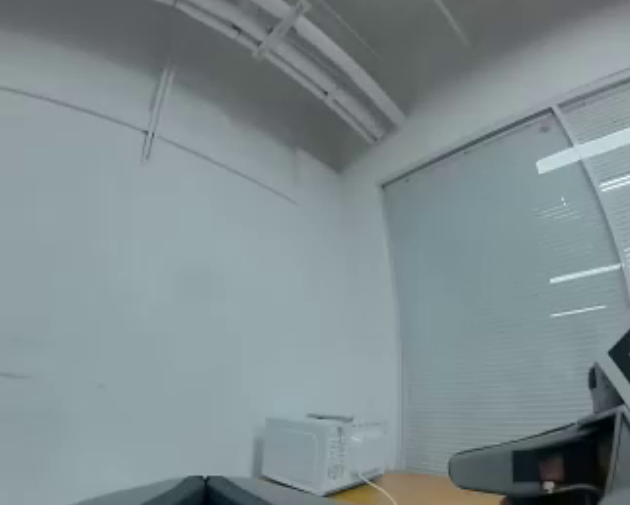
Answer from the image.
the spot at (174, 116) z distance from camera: 128.6 cm
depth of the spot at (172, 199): 110.2 cm
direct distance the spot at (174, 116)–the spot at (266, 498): 154.9 cm
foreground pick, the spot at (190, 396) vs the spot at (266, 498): The spot at (266, 498)
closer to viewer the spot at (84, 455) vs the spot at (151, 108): The spot at (84, 455)
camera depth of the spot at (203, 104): 147.3 cm
